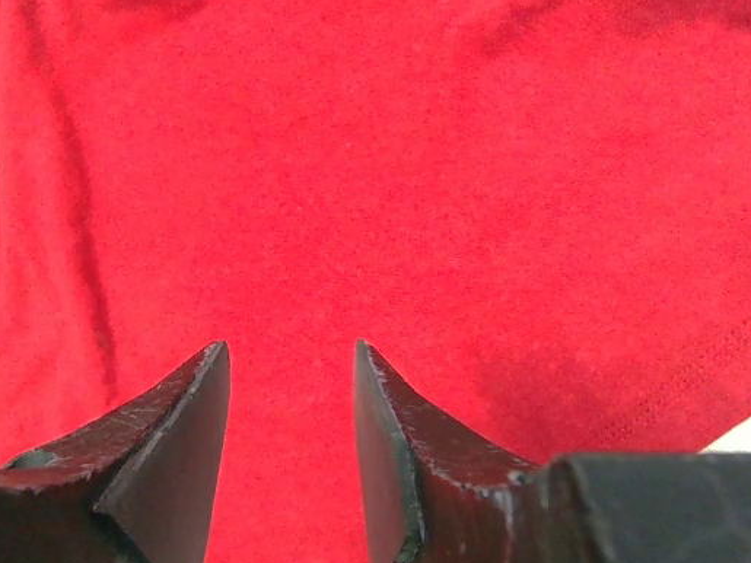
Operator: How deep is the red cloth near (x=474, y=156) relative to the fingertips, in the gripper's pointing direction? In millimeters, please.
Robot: 124
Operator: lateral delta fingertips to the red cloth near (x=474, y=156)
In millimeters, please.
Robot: 77 right
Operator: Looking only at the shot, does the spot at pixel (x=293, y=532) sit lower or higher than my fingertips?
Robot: lower
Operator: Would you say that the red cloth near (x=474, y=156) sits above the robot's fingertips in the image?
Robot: yes
